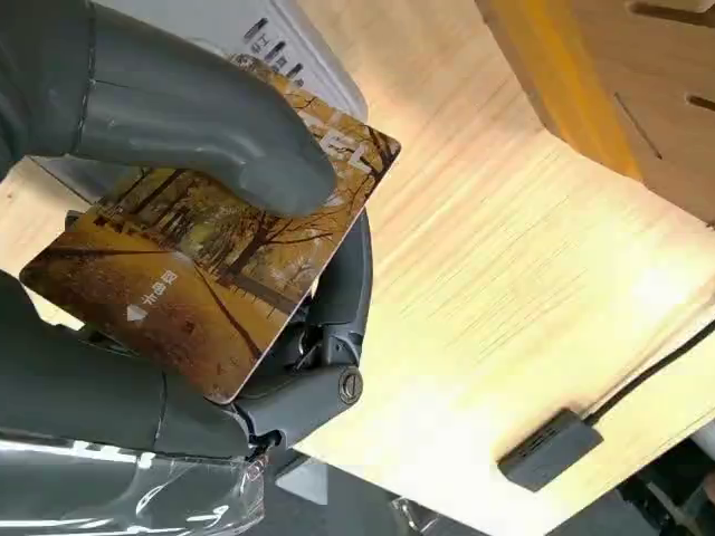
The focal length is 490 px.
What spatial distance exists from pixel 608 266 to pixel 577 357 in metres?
0.081

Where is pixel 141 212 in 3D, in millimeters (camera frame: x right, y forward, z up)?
(-54, 116, 14)

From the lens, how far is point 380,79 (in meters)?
0.193

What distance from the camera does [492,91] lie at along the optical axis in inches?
8.41

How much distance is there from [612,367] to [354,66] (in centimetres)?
32.0

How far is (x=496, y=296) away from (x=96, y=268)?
23.0 centimetres

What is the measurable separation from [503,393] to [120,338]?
0.982 ft

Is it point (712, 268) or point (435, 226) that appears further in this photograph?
point (712, 268)

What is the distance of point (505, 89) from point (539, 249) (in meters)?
0.101

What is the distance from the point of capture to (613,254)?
30.8 cm

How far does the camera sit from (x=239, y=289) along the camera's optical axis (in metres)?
0.111

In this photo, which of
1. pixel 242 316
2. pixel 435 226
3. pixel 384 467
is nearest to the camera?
pixel 242 316

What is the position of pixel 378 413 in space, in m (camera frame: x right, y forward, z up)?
(0.012, 0.310, -0.093)

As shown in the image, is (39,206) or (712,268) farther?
(712,268)

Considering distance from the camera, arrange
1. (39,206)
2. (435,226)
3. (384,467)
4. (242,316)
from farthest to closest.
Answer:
(384,467) → (435,226) → (39,206) → (242,316)

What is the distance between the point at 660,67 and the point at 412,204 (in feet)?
0.390

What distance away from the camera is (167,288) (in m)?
0.109

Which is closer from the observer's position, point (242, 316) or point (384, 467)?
point (242, 316)

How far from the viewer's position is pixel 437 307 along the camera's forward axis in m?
0.276

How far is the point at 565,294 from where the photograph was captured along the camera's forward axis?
0.313 m

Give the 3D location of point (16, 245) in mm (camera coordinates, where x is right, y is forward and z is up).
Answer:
(-133, 177, 9)

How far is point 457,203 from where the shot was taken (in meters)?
0.240

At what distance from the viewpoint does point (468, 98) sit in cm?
21.2
